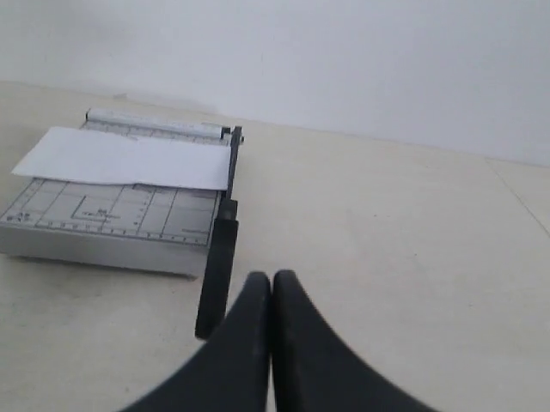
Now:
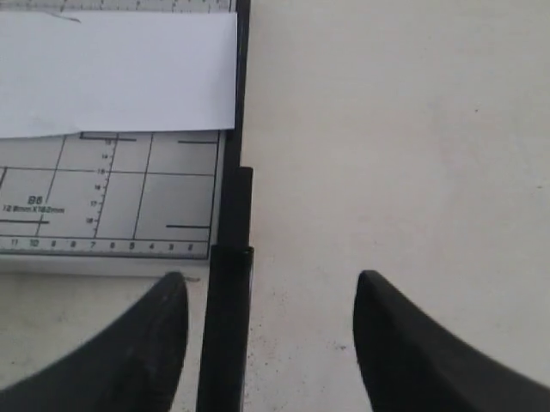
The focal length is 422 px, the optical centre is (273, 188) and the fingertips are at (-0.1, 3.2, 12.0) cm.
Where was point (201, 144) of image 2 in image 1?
[206, 198]
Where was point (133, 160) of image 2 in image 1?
[164, 200]
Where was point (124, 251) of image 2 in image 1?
[155, 238]
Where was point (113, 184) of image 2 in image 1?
[150, 209]
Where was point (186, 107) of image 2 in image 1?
[198, 180]
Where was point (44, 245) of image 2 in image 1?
[106, 230]
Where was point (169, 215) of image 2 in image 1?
[184, 225]
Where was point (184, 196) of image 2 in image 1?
[194, 218]
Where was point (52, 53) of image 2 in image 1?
[120, 151]
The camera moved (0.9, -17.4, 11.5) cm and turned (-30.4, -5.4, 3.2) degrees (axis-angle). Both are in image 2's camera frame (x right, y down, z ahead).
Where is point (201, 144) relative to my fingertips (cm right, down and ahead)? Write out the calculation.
In image 1: (206, 198)
Lens distortion: small
With the camera's turn undone = (206, 198) rotated by (30.4, 5.4, -3.2) degrees = (235, -42)
Parallax in y = -42 - 144 = -186 px
Pixels from centre = -42 - 188 = -230 px
Depth = (focal length * move down - pixels from centre * move ahead) / parallax = (422 * (-17.4) - (-230) * 11.5) / (-186) = (-7342.8 - (-2645)) / (-186) = -4697.8 / (-186) = 25.3 cm
Right of the camera = (x - centre x) * depth / focal length = (201 - 273) * 25.3 / 422 = -4.3 cm
Down from the camera = (y - centre y) * depth / focal length = (144 - 188) * 25.3 / 422 = -2.6 cm
Offset = (right, down, depth) - fingertips = (-4.3, -2.6, 25.3) - (-0.1, 3.2, 12.0) = (-4.2, -5.8, 13.3) cm
Between the fingers? no
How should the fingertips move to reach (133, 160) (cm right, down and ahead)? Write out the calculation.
In image 1: (164, 200)
Lens distortion: small
With the camera's turn undone = (164, 200) rotated by (30.4, 5.4, -3.2) degrees = (189, -35)
Parallax in y = -35 - 160 = -195 px
Pixels from centre = -35 - 188 = -223 px
Depth = (focal length * move down - pixels from centre * move ahead) / parallax = (422 * (-17.4) - (-223) * 11.5) / (-195) = (-7342.8 - (-2564.5)) / (-195) = -4778.3 / (-195) = 24.5 cm
Right of the camera = (x - centre x) * depth / focal length = (133 - 273) * 24.5 / 422 = -8.1 cm
Down from the camera = (y - centre y) * depth / focal length = (160 - 188) * 24.5 / 422 = -1.6 cm
Offset = (right, down, depth) - fingertips = (-8.1, -1.6, 24.5) - (-0.1, 3.2, 12.0) = (-8.0, -4.8, 12.5) cm
Between the fingers? no
